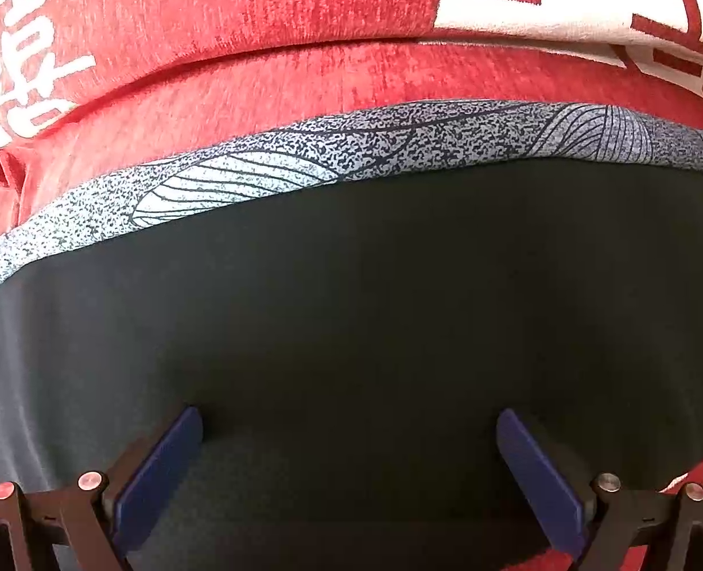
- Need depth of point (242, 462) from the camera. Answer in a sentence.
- I'd say 102 mm.
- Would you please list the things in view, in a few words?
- Black fabric, grey patterned fabric, red fabric, gripper fingers
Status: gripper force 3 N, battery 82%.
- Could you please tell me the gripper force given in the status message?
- The gripper force is 3 N.
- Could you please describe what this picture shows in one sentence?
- A gripper with two blue-padded fingers is over a black piece of fabric with a grey patterned edge, next to red fabric with white designs.
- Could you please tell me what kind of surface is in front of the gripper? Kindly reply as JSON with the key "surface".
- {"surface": "layered fabric"}
